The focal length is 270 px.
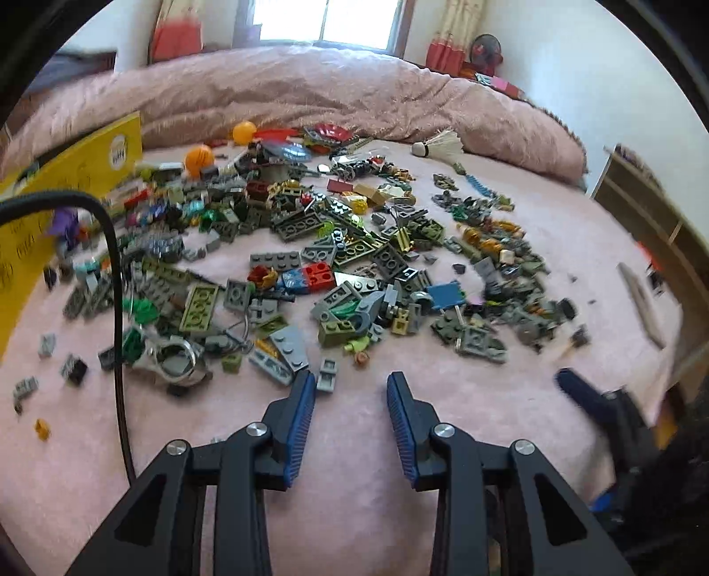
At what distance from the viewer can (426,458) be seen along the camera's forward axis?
0.225 ft

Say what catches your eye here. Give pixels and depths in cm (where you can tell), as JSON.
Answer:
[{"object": "pink blanket", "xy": [354, 444], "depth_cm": 10.4}, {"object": "small grey brick", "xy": [327, 377], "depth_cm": 12.1}, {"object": "folded quilt", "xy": [354, 98], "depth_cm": 41.6}, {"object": "metal watch", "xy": [174, 361], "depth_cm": 10.2}, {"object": "yellow box", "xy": [67, 178]}, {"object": "black cable", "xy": [118, 287]}]

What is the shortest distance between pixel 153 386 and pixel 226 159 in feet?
1.053

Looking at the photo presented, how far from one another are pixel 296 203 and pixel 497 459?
205 mm

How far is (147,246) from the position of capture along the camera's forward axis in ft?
0.496

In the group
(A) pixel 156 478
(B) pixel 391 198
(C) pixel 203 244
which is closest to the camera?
(A) pixel 156 478

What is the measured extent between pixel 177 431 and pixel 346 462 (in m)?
0.075

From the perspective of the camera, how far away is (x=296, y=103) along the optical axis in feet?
1.277

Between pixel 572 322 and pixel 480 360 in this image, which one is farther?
pixel 572 322

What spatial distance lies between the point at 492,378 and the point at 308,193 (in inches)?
7.89

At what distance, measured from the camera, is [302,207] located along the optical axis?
0.208 metres

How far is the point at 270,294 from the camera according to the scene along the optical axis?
14.4cm

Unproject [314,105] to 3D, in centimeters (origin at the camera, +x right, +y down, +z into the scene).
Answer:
(-6.3, -36.9, 39.8)

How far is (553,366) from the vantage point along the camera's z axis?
14.7 cm

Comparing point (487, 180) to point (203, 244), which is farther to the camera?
point (487, 180)

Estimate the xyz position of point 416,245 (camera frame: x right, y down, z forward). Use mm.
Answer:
(51, -46, 199)

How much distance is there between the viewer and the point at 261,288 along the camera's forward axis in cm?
14.3

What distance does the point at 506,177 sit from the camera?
16.44 inches
